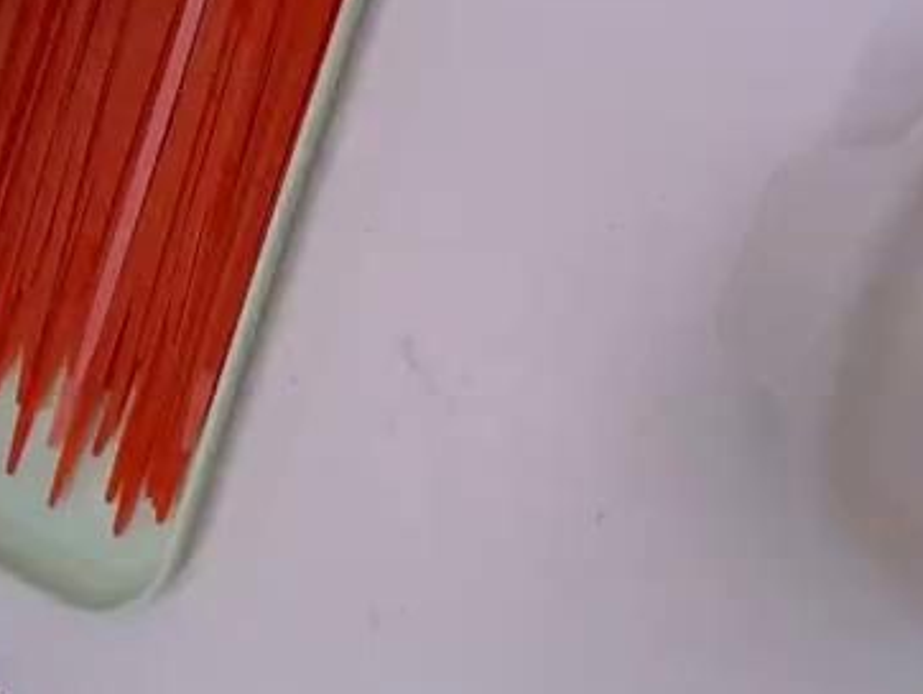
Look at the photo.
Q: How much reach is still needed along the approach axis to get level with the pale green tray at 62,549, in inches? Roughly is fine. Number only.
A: 8
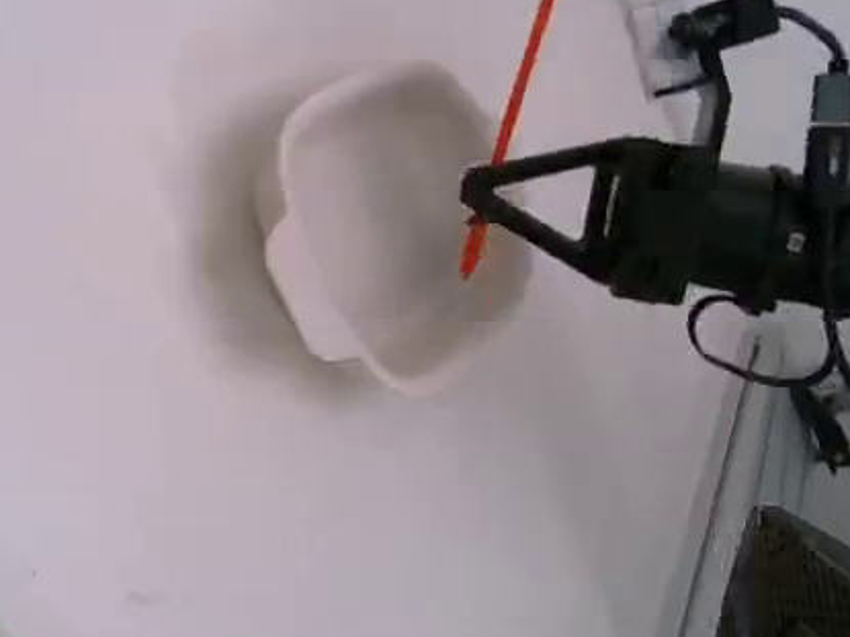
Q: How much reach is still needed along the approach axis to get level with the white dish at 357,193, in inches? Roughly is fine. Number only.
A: 13
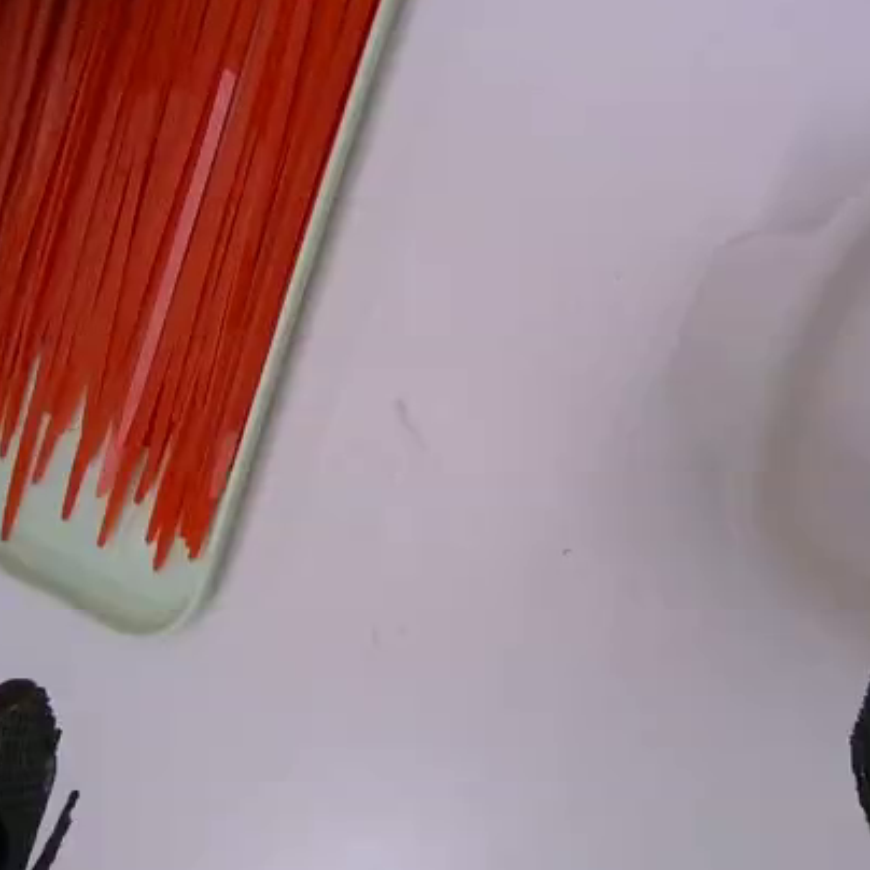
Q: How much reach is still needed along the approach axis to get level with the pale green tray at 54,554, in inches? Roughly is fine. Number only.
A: 9
